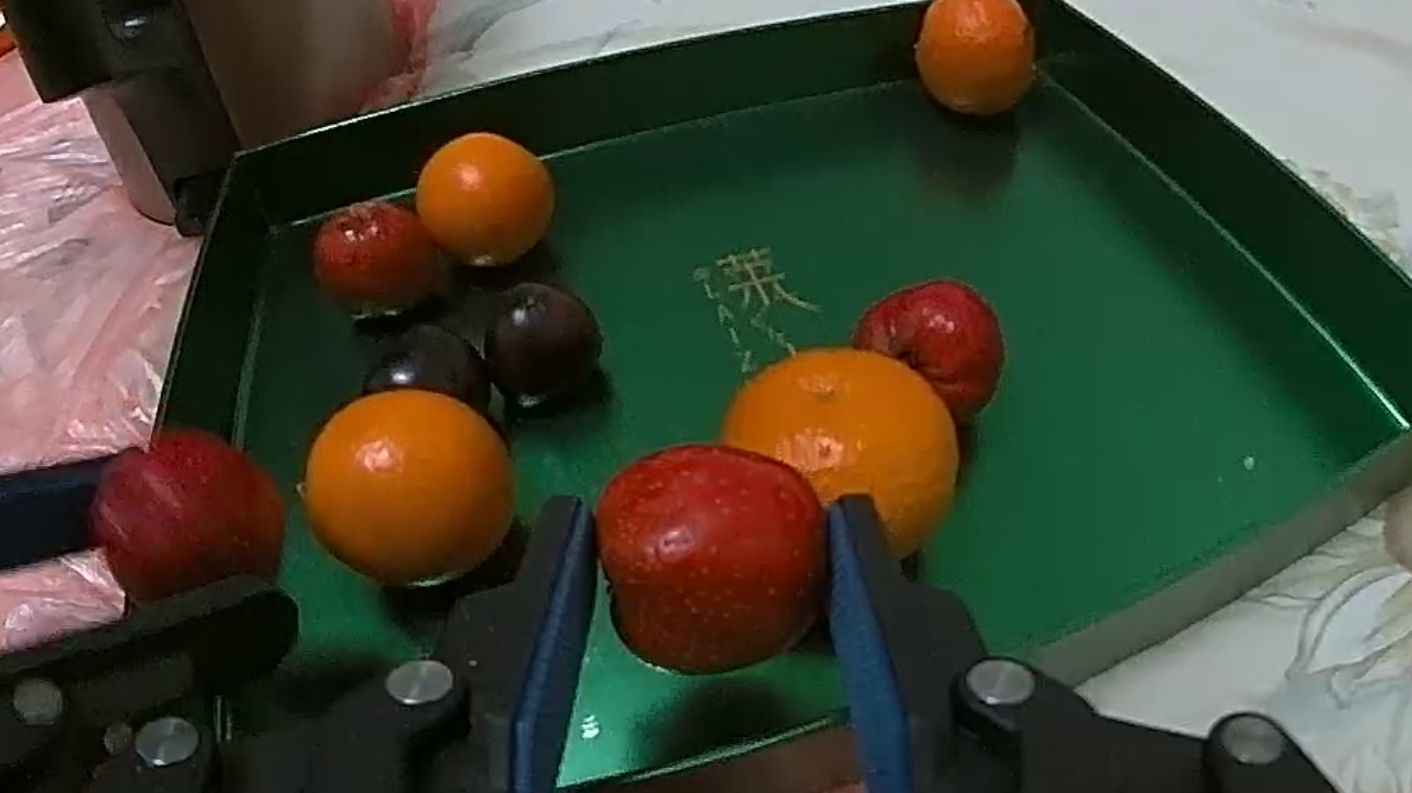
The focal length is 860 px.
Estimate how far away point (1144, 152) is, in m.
0.26
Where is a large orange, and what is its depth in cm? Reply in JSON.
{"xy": [844, 440], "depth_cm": 14.2}
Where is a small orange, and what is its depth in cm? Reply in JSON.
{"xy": [976, 46], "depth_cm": 26.0}
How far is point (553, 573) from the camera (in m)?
0.10
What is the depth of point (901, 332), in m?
0.17
